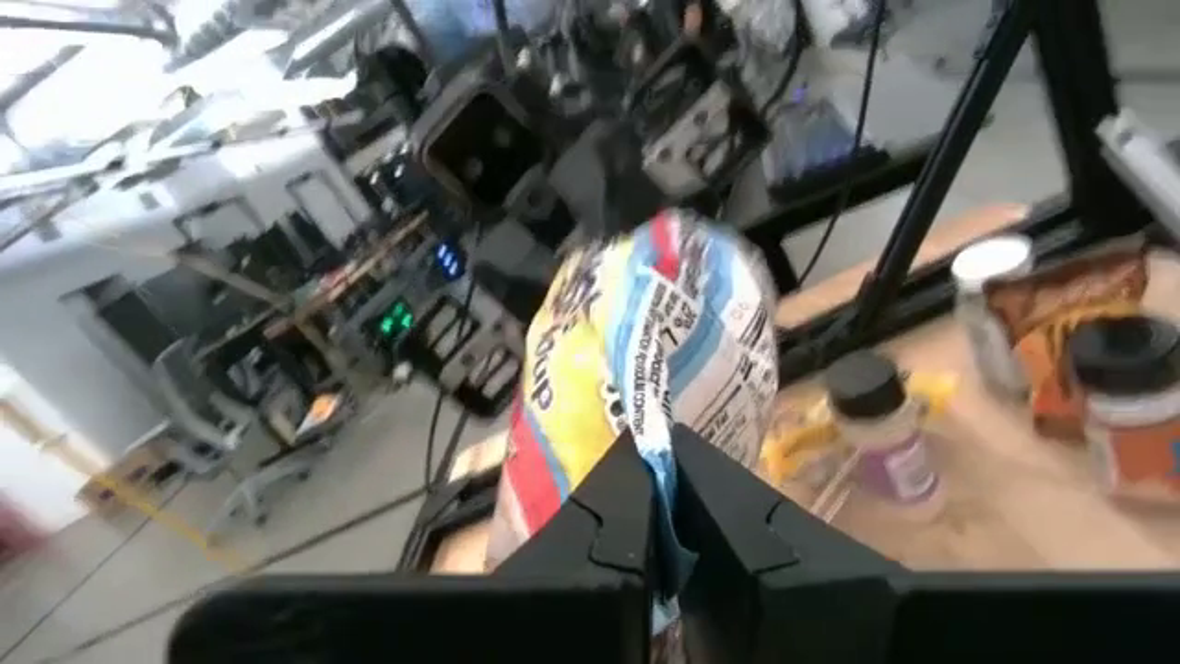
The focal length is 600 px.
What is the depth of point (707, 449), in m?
0.092
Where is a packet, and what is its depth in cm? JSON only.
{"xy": [1042, 303], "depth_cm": 34.2}
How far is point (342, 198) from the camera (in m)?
4.886
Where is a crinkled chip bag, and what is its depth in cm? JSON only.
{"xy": [649, 358], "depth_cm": 11.0}
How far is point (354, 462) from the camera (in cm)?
351.5
